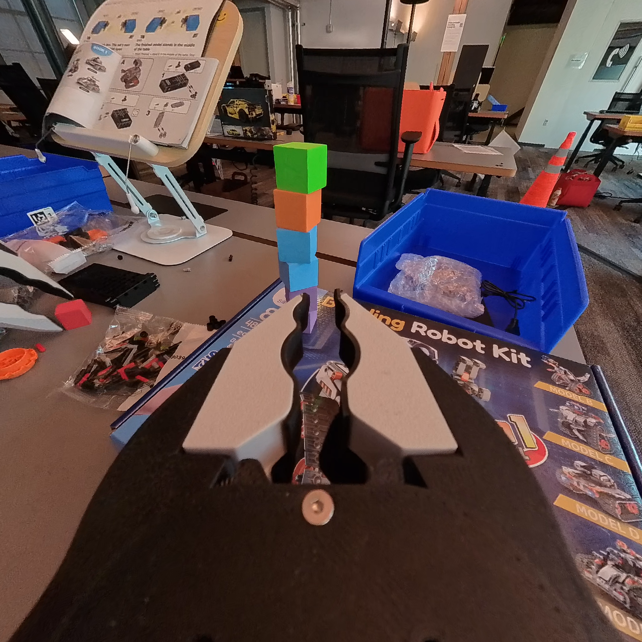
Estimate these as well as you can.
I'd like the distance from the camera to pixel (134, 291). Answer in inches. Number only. 14.6
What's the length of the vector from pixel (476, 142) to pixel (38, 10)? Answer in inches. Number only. 206.8
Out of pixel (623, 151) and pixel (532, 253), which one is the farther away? pixel (623, 151)
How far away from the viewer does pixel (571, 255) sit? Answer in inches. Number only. 11.7
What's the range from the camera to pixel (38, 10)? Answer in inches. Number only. 30.8
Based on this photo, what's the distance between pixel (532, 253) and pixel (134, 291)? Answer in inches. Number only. 24.3
